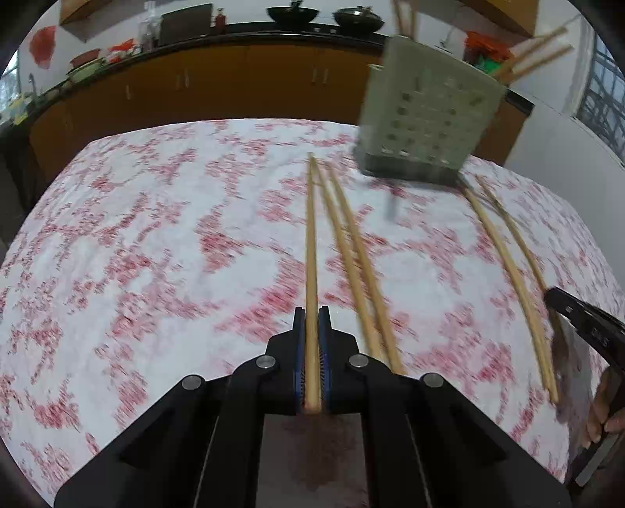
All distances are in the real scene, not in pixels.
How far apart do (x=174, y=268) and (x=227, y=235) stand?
44mm

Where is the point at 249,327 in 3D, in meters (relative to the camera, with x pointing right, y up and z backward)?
(-0.034, -0.041, -0.126)

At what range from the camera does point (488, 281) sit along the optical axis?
0.164 metres

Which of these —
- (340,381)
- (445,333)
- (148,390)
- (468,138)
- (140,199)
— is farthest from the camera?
(468,138)

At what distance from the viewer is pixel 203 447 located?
47 millimetres

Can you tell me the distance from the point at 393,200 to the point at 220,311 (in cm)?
17.4

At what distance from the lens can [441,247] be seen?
0.595ft

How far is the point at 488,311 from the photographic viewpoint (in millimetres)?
146

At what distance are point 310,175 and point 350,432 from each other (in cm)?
20.6

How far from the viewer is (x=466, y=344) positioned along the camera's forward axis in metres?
0.129

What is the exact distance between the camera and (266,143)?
25.3cm

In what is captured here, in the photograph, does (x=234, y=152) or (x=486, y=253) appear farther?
(x=234, y=152)

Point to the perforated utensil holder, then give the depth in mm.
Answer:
(429, 117), 180 mm

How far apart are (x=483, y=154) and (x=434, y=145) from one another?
175.6cm

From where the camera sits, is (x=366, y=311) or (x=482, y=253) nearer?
(x=366, y=311)

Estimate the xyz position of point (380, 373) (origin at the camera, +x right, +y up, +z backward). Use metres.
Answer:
(0.022, -0.039, -0.069)

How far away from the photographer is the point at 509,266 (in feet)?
0.579

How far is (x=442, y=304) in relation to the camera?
14.7 cm

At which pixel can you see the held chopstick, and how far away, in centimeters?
(311,274), 14.5 centimeters
